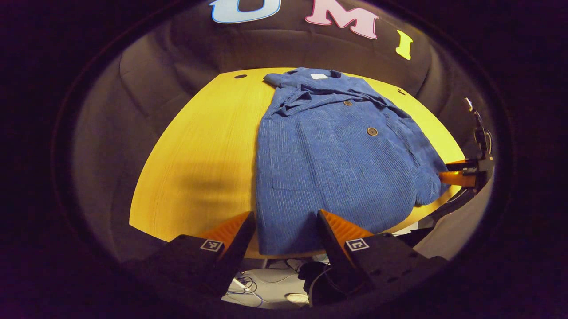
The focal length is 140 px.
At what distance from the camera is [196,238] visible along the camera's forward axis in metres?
0.07

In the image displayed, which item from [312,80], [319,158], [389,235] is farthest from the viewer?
[312,80]

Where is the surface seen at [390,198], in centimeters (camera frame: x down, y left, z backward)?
(5.6, -14.7, -15.2)

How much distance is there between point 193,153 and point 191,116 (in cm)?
16.3

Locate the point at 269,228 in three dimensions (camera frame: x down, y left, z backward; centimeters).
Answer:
(8.4, 1.7, -14.5)

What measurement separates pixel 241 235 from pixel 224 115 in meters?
0.29

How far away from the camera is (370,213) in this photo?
0.478ft

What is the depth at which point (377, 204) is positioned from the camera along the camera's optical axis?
0.494 ft

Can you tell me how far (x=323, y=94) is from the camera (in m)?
0.30

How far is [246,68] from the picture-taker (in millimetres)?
526

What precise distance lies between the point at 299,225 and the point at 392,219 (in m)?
0.13

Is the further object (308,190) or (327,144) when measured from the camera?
(327,144)

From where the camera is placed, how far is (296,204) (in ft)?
0.53

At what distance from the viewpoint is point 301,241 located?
0.14 m

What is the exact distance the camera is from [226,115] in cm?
29.1

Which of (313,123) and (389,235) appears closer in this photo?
(389,235)

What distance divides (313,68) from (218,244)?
0.78m

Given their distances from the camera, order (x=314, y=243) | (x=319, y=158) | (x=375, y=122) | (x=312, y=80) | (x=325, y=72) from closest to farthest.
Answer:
(x=314, y=243) < (x=319, y=158) < (x=375, y=122) < (x=312, y=80) < (x=325, y=72)

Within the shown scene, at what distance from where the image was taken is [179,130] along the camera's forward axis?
0.27 meters

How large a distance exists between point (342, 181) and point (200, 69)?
30.62 inches

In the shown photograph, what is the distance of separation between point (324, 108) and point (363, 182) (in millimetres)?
198

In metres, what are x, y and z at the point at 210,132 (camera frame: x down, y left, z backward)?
(-0.071, 0.152, -0.259)

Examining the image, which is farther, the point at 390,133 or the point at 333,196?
the point at 390,133
